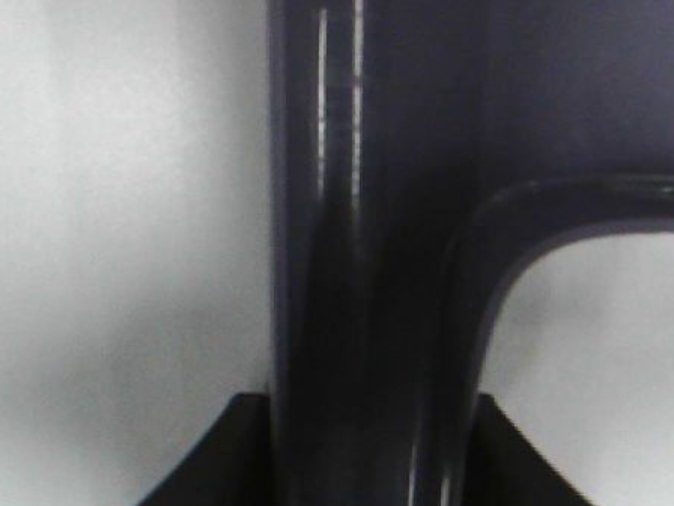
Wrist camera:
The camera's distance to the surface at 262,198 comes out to 0.120 m.
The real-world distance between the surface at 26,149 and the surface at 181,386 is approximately 0.046 m.
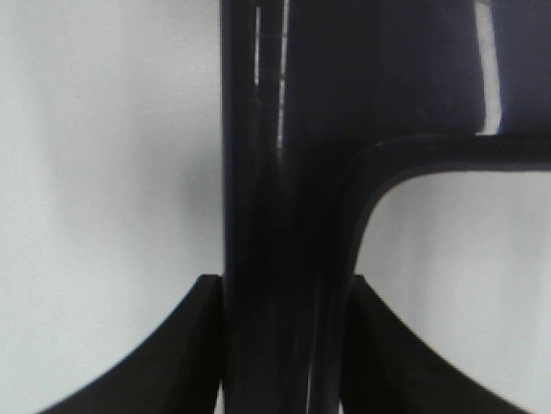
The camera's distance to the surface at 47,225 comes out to 0.172 m.
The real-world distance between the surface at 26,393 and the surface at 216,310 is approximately 0.145 m.
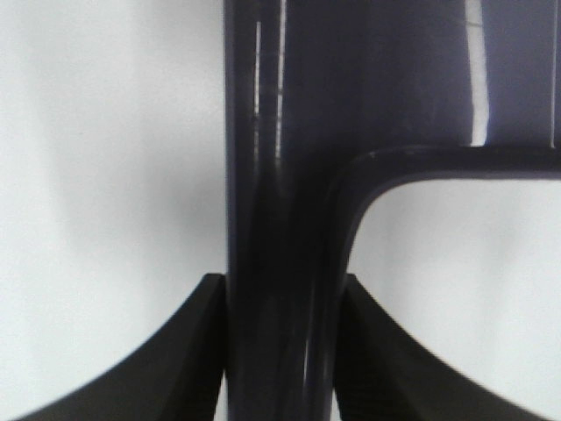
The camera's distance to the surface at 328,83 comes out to 0.118 m.
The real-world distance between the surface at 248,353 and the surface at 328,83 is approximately 0.079 m.
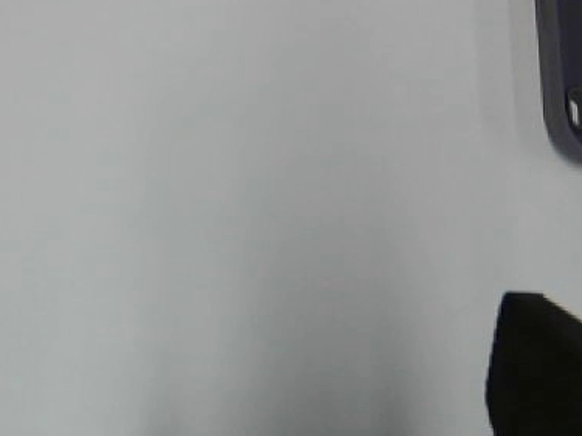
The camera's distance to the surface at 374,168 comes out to 0.359 m.
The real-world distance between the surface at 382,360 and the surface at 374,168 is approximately 0.086 m.
